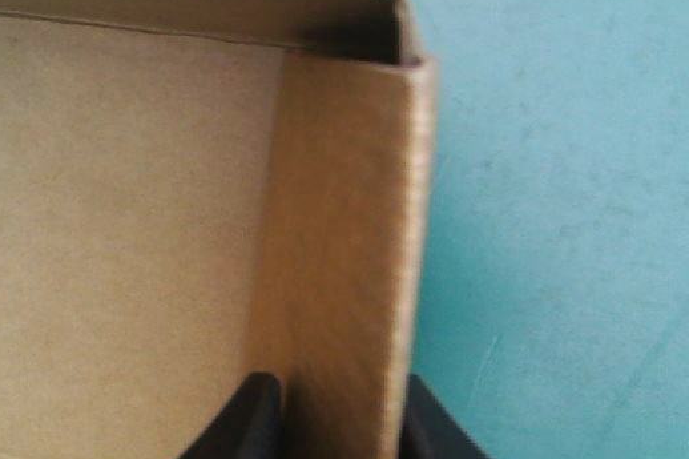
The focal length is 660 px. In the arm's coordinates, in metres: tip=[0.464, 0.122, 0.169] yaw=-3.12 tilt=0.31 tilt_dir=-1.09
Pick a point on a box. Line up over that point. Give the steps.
Box: at (97, 229)
Going straight down, the gripper lands at: (366, 328)
Error right in the picture: about -0.078 m
Error up in the picture: about 0.030 m
Picture right, in the arm's axes = (cos(yaw), sin(yaw)) = (cos(-3.12), sin(-3.12)) = (-1.000, -0.022)
Picture up, in the arm's axes = (-sin(yaw), cos(yaw)) = (0.022, -1.000)
Move = error right * picture right + error up * picture up = -0.078 * (-1.000, -0.022) + 0.030 * (0.022, -1.000) = (0.079, -0.028) m
Goal = tip + move = (0.464, 0.122) + (0.079, -0.028) = (0.543, 0.094) m
Length of the move = sqrt(0.079^2 + (-0.028)^2) = 0.084 m
Lined up before the move (within 0.02 m)? 0.084 >= 0.02, so no
